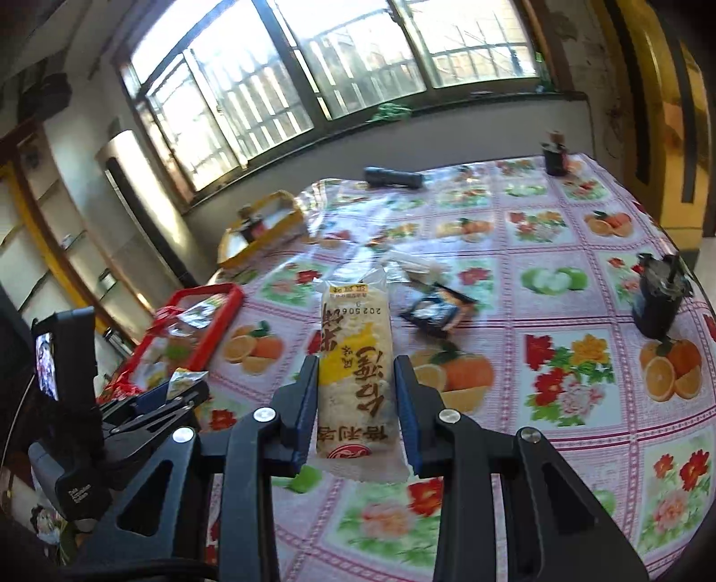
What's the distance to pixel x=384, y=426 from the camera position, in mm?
102 millimeters.
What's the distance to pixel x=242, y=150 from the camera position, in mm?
1571 millimeters.
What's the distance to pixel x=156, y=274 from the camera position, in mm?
1894 millimeters.
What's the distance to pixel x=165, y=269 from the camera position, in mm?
1730 millimeters.
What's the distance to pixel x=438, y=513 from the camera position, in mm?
148 millimeters.
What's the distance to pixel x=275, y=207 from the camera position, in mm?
714 millimeters.
